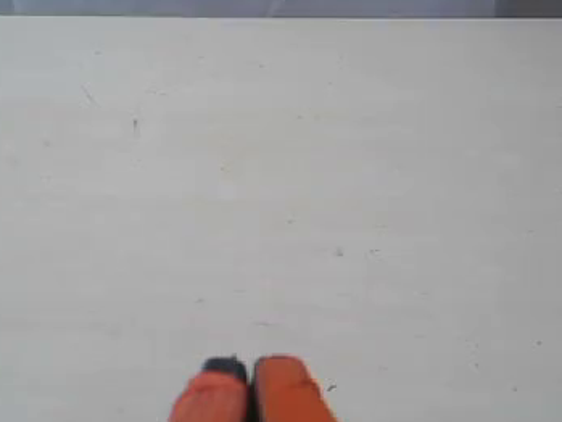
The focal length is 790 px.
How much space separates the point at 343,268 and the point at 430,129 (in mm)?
154

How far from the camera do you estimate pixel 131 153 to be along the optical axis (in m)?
0.493

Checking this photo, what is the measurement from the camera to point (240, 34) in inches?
25.32

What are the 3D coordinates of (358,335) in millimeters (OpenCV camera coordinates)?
(36, 58, 370)

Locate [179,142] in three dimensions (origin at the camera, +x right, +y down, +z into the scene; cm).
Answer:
(-6.5, -4.4, 50.4)

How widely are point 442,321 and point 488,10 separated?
1.597ft

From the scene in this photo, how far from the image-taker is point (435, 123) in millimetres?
530

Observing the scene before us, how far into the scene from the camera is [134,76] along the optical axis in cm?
58.0

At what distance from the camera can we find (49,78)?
0.576 metres

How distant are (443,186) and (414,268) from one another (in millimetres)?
80

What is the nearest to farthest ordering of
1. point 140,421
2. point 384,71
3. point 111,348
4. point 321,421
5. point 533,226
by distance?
1. point 321,421
2. point 140,421
3. point 111,348
4. point 533,226
5. point 384,71

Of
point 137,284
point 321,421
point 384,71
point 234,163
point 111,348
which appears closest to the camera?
point 321,421

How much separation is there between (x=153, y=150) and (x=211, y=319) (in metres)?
0.158

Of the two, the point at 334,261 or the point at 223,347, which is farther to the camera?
the point at 334,261

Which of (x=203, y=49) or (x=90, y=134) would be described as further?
(x=203, y=49)

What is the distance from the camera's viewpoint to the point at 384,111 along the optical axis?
21.29 inches

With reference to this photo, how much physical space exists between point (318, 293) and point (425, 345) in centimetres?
5.8

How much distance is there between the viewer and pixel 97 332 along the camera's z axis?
368 millimetres

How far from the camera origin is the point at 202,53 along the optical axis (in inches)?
24.08

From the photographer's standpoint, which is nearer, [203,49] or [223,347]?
[223,347]

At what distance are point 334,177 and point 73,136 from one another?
17.2cm

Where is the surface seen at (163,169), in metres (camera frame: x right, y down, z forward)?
(-0.071, -0.025, 0.479)

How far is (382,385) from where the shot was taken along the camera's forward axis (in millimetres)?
346
